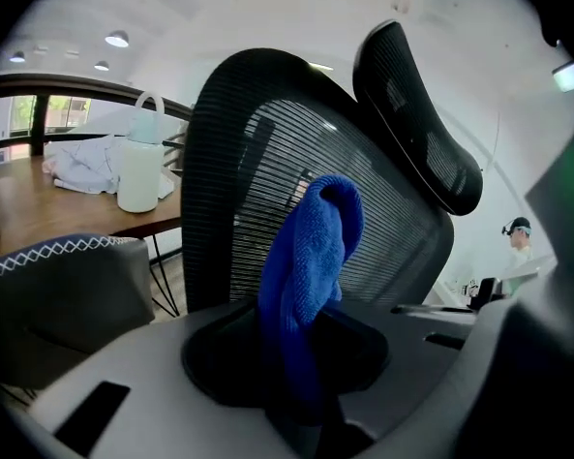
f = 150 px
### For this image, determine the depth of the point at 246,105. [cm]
It's roughly 8.1 centimetres from the lens.

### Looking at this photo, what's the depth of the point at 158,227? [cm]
Its depth is about 22.3 centimetres.

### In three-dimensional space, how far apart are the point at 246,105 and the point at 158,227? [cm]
About 27.1 centimetres apart.

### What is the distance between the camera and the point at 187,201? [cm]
8.5 centimetres, roughly.

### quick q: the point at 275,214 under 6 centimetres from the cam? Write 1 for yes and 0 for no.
0

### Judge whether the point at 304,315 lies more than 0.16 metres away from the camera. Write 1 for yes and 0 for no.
0

